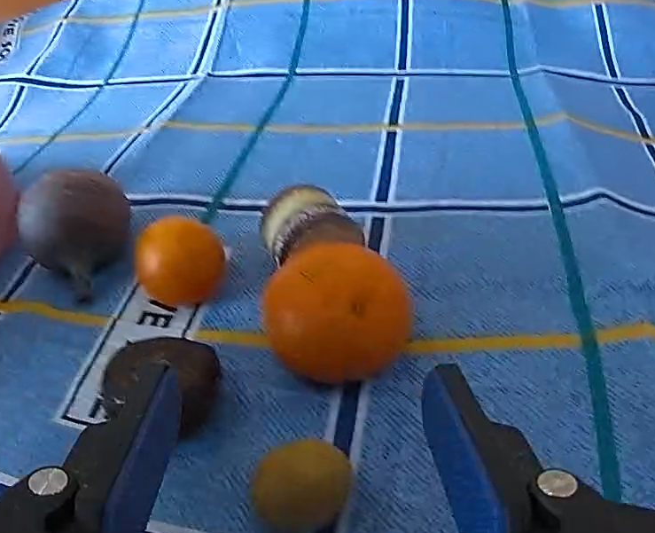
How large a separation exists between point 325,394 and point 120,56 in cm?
36.4

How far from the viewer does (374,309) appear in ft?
0.51

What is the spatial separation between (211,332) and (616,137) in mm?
240

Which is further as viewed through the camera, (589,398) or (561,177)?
(561,177)

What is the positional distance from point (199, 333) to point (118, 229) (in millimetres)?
61

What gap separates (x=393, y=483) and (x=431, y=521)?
0.052ft

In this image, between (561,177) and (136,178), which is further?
(136,178)

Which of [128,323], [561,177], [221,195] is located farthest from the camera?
[221,195]

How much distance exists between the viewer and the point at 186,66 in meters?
0.39

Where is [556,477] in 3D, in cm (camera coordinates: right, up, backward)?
(3.7, -3.4, -7.8)

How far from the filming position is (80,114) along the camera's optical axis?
1.195ft

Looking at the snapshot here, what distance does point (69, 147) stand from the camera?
1.064 feet

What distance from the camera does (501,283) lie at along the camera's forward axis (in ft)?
0.64

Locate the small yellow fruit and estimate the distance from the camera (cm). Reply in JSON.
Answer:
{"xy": [301, 486], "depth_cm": 12.6}

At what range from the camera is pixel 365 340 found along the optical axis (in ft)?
0.51

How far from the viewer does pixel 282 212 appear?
7.81 inches

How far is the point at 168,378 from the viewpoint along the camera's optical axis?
0.366ft

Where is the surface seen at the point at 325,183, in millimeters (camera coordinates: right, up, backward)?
(-1, 40, -262)
